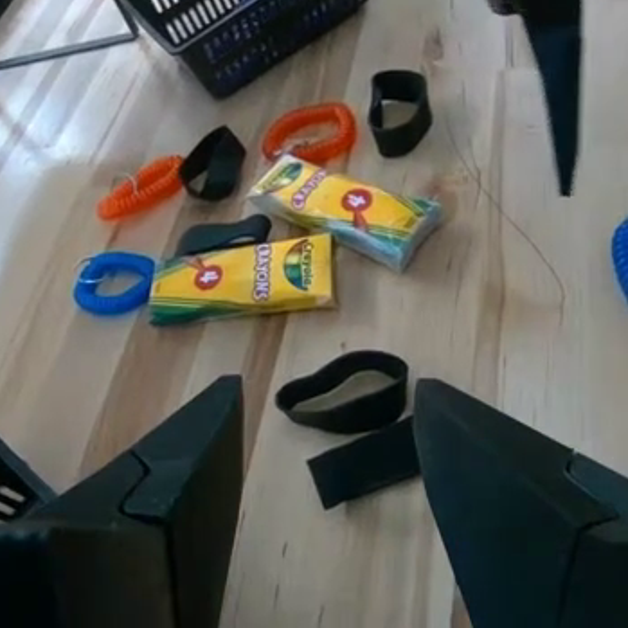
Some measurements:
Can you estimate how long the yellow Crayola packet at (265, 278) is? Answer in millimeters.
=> 94mm
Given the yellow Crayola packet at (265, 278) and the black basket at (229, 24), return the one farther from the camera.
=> the black basket
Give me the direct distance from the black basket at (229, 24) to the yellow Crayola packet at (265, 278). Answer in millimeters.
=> 180mm
